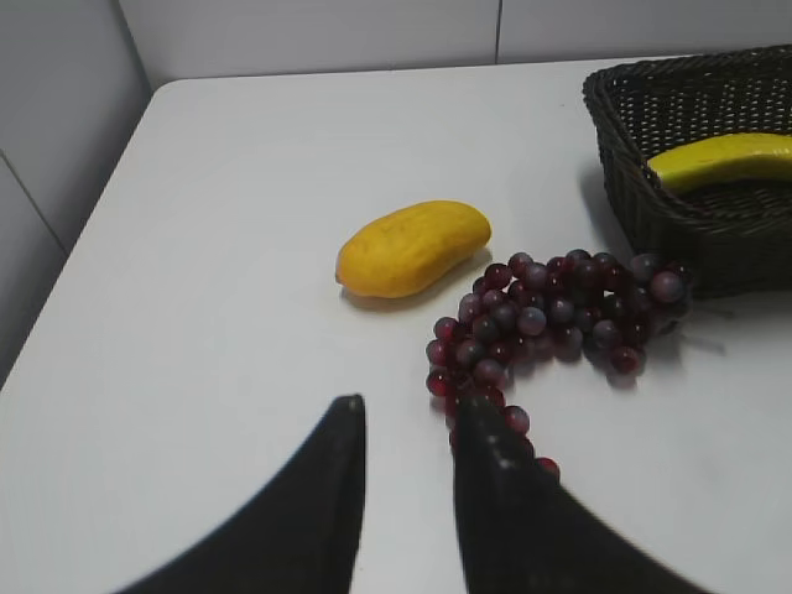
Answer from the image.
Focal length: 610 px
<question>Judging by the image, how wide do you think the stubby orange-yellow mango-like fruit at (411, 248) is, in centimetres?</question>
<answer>6.0 cm.</answer>
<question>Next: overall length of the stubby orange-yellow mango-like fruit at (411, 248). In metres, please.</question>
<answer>0.113 m.</answer>
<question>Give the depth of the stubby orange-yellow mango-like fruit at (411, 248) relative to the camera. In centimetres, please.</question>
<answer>41.8 cm.</answer>
